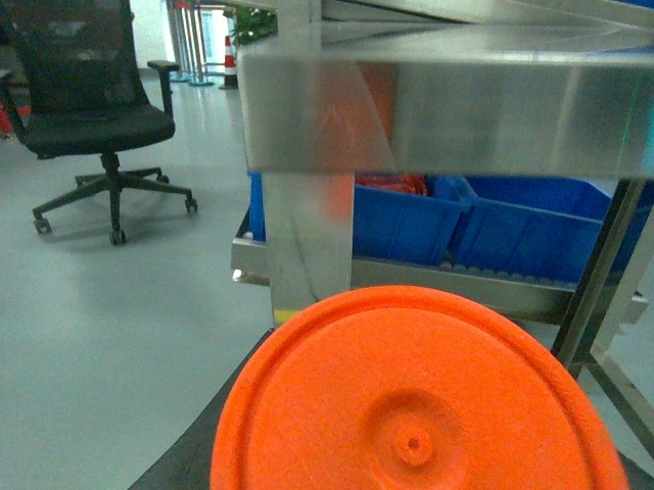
**Question:** the depth at the dark strip located at (199, 444) (cm)?
**Answer:** About 7.0 centimetres

**Question:** Say whether the round orange disc located at (419, 399) is located less than 13 centimetres from the camera that shot this.
**Answer:** Yep

**Question:** Does the gap between the lens and the spot at pixel (445, 237) exceed 50 centimetres?
**Answer:** Yep

